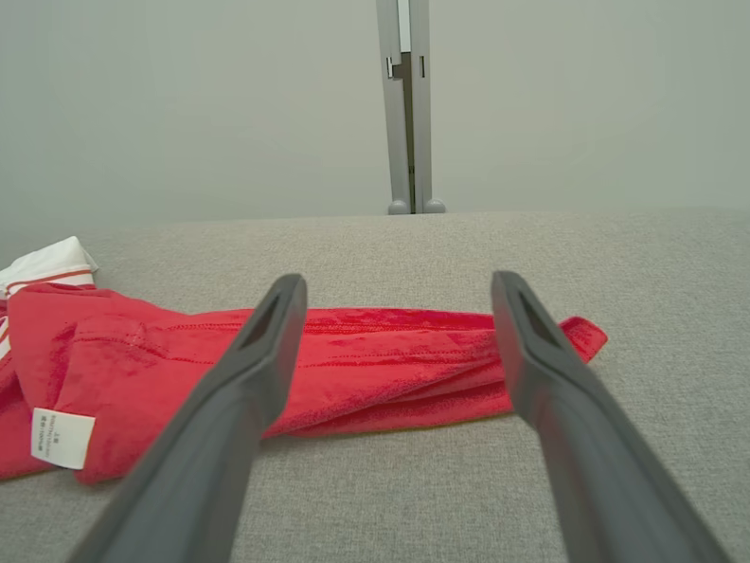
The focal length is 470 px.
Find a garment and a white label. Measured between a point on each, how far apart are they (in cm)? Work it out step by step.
Garment: at (77, 351), depth ≈ 26.7 cm
White label: at (61, 428), depth ≈ 24.0 cm
Offset in the image plane ≈ 3.6 cm
Depth offset = 26.7 − 24.0 = 2.7 cm
Straight-line distance = √(offset in the image plane² + depth offset²) = √(3.6² + 2.7²) = 4.5 cm
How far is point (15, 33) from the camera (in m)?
0.84
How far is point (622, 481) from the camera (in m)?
0.06
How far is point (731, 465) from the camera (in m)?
0.23
